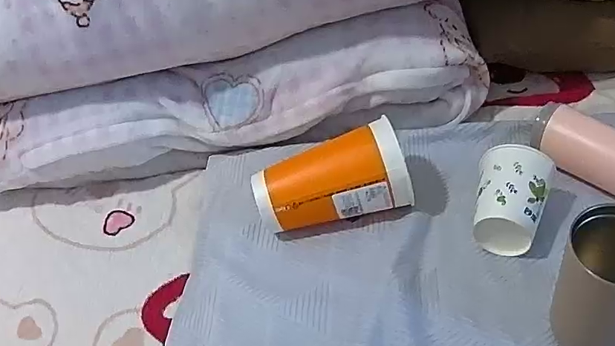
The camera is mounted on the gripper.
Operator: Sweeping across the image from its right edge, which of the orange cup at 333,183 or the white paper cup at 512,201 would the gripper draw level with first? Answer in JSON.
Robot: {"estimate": "the white paper cup"}
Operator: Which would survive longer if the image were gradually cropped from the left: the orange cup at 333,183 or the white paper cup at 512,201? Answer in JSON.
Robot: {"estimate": "the white paper cup"}
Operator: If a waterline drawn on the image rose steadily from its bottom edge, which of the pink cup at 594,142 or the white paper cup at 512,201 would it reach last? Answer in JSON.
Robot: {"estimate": "the pink cup"}
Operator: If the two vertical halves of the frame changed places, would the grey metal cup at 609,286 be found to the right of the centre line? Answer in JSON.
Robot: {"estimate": "no"}
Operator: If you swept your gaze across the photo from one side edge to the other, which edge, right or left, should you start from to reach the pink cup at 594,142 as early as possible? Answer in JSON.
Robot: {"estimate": "right"}
